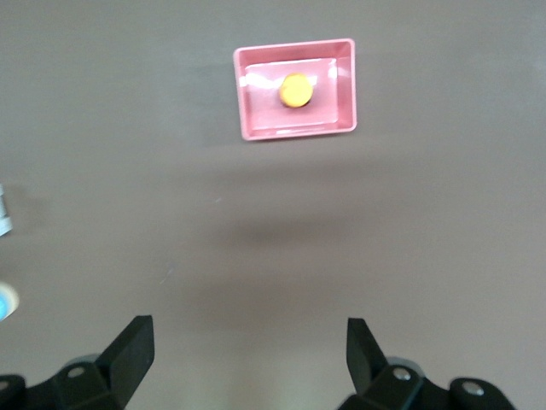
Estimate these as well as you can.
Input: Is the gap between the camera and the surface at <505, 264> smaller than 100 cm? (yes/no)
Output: yes
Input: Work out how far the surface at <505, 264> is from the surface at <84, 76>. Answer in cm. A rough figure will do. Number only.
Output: 72
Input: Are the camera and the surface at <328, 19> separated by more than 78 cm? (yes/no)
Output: no
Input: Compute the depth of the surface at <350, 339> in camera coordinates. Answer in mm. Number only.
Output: 139
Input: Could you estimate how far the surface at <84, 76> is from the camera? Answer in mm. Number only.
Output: 459
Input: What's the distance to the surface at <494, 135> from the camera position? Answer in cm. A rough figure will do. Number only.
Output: 50
